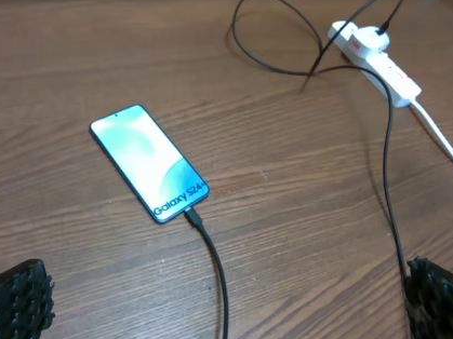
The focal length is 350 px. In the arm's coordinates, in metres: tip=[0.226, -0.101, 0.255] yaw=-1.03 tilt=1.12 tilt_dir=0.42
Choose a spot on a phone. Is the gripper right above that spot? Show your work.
Phone: pixel (169, 186)
Where the gripper would land: below the picture
Offset right in the picture ≈ 0.003 m
Offset up in the picture ≈ 0.186 m
Picture right, in the arm's axes = (cos(yaw), sin(yaw)) = (cos(-1.03), sin(-1.03)) = (0.515, -0.857)
Picture up, in the arm's axes = (-sin(yaw), cos(yaw)) = (0.857, 0.515)
Move = offset right × picture right + offset up × picture up = 0.003 × (0.515, -0.857) + 0.186 × (0.857, 0.515) = (0.161, 0.093) m
Target = tip + move = (0.226, -0.101) + (0.161, 0.093) = (0.387, -0.008) m
Distance to move = √(0.161² + 0.093²) = 0.186 m
Lined up (within 0.02 m)? 0.186 ≥ 0.02, so no
